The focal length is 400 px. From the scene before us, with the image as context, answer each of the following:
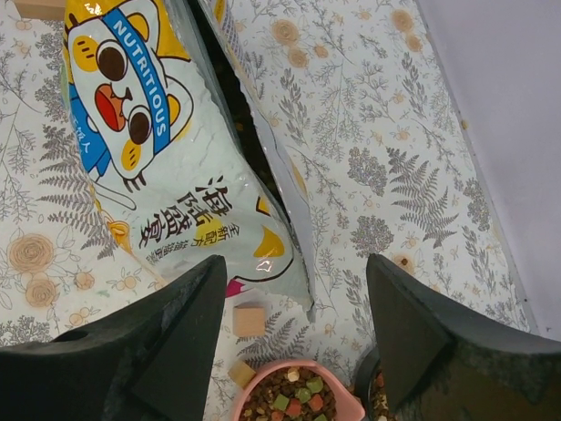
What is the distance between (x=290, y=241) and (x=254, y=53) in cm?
38.1

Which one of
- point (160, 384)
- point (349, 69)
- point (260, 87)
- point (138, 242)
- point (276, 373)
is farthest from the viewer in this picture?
point (349, 69)

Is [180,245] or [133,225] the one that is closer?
[180,245]

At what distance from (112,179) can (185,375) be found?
0.230 m

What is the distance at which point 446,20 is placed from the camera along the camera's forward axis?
60.6 centimetres

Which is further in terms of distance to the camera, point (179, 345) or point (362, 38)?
point (362, 38)

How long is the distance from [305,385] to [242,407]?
0.068 metres

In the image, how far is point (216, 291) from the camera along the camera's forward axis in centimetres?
13.1

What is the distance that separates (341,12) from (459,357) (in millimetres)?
610

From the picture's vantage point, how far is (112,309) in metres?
0.413

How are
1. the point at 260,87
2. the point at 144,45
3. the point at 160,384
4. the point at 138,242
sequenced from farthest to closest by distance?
the point at 260,87
the point at 138,242
the point at 144,45
the point at 160,384

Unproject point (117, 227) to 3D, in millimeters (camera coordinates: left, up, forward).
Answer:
(129, -13, 317)

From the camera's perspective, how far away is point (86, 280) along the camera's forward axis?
1.351 feet

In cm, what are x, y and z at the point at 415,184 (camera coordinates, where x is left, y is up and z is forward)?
(-19.3, 3.7, 55.3)

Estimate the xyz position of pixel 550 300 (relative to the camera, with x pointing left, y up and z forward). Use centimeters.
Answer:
(-39.4, -13.1, 55.1)

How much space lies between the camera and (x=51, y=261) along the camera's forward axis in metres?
0.407

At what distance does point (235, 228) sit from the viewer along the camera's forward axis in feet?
0.784

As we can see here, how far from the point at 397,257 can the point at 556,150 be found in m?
0.248

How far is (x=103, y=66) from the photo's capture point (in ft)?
0.902

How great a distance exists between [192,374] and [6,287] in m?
0.378

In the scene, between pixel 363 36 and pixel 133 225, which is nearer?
pixel 133 225

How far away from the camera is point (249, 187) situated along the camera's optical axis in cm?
22.3

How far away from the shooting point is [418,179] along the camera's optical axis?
1.824 feet
